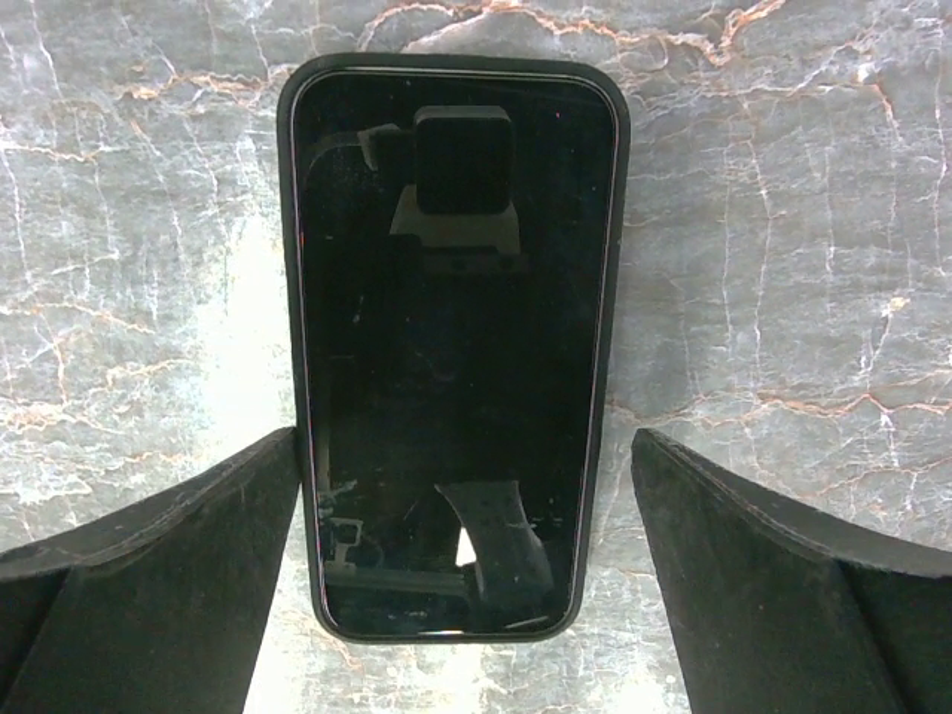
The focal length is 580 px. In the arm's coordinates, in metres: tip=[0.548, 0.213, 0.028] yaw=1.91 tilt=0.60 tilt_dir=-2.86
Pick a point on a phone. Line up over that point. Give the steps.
Phone: pixel (454, 185)
Spot straight below the gripper: (466, 439)
Error right in the picture ≈ -0.002 m
Error up in the picture ≈ 0.062 m
Picture right, in the arm's axes = (cos(yaw), sin(yaw)) = (cos(1.91), sin(1.91)) = (-0.333, 0.943)
Picture up, in the arm's axes = (-sin(yaw), cos(yaw)) = (-0.943, -0.333)
Move = error right × picture right + error up × picture up = -0.002 × (-0.333, 0.943) + 0.062 × (-0.943, -0.333) = (-0.058, -0.023) m
Goal = tip + move = (0.548, 0.213) + (-0.058, -0.023) = (0.490, 0.190) m
Distance to move = √((-0.058)² + (-0.023)²) = 0.062 m
Lined up to begin with (within 0.02 m)? 0.062 ≥ 0.02, so no
